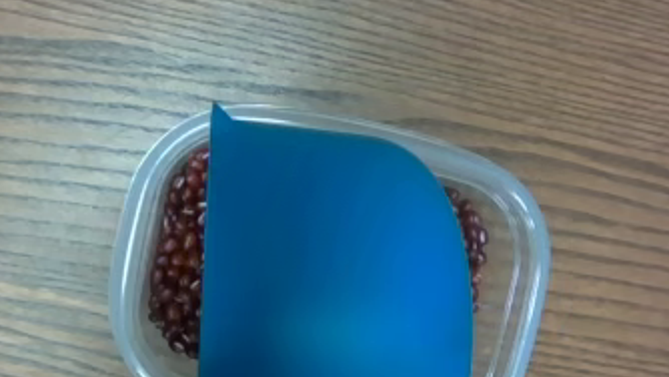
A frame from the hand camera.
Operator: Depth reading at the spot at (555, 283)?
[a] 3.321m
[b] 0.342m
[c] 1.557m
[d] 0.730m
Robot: b
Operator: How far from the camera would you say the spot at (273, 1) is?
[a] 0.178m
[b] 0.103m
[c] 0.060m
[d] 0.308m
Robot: d
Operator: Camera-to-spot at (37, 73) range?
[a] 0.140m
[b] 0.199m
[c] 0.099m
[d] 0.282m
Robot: d
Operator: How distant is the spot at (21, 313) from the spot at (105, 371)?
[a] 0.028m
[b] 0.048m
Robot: b
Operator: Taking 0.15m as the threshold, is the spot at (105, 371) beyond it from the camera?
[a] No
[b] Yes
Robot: b
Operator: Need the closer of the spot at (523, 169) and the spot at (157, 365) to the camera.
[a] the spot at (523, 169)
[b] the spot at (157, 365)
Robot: b
